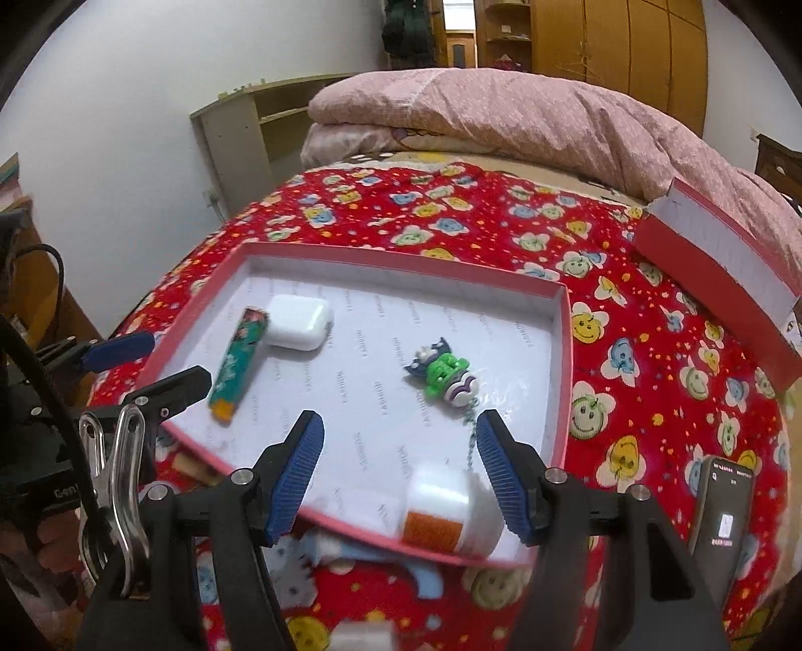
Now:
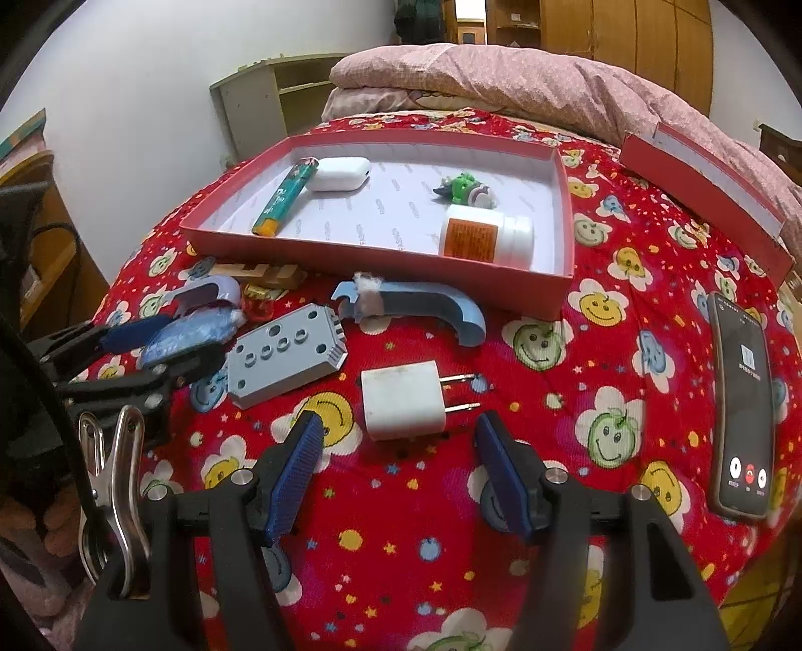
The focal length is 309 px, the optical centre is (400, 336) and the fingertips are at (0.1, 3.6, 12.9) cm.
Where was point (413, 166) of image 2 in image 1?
[385, 301]
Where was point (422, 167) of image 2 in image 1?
[396, 303]
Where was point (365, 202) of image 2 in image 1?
[325, 376]
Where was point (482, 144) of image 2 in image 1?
[470, 274]
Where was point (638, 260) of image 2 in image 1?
[635, 452]
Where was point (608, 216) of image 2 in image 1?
[614, 379]
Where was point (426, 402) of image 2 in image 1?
out of view
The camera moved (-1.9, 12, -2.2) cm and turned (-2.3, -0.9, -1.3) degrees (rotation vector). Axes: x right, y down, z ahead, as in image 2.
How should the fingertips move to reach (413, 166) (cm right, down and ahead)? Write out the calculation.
Same point in image 1: (385, 301)
Lens distortion: too large to triangulate
Depth: about 25.2 cm
Right of the camera: about 1.1 cm
Down from the camera: about -15.5 cm
From the fingertips = (right, down, depth) - fingertips = (1.1, -15.5, 25.2) - (0.1, 3.6, 12.9) = (1.0, -19.1, 12.3) cm
Between the fingers? no
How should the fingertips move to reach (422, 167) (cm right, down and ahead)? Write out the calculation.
Same point in image 1: (396, 303)
Lens distortion: too large to triangulate
Depth: about 25.0 cm
Right of the camera: about 2.0 cm
Down from the camera: about -15.4 cm
From the fingertips = (right, down, depth) - fingertips = (2.0, -15.4, 25.0) - (0.1, 3.6, 12.9) = (1.9, -19.0, 12.1) cm
Between the fingers? no
